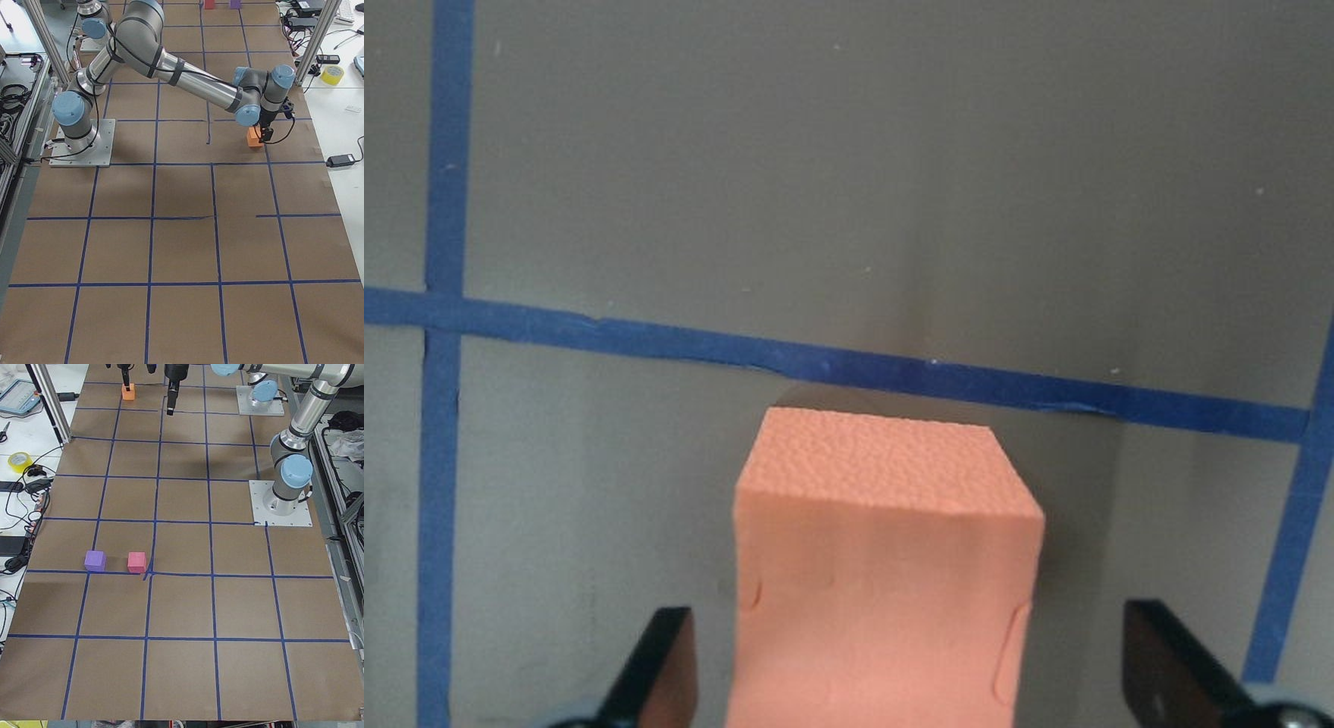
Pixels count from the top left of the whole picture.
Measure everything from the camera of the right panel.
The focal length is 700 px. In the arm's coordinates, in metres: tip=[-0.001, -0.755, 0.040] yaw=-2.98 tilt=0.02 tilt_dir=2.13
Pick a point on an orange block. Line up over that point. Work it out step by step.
Orange block: pixel (885, 560)
Where the gripper would land: (905, 619)
Gap right in the image ≈ -0.005 m
Gap up in the image ≈ 0.025 m
Image right, in the arm's axes = (cos(yaw), sin(yaw)) = (cos(-2.98), sin(-2.98)) = (-0.987, -0.161)
Image up, in the arm's axes = (-sin(yaw), cos(yaw)) = (0.161, -0.987)
Move = gap right · image right + gap up · image up = -0.005 · (-0.987, -0.161) + 0.025 · (0.161, -0.987) = (0.009, -0.024) m
Goal = tip + move = (-0.001, -0.755) + (0.009, -0.024) = (0.008, -0.779) m
Distance to move = √(0.009² + (-0.024)²) = 0.026 m
Lined up before moving (within 0.02 m)? 0.026 ≥ 0.02, so no
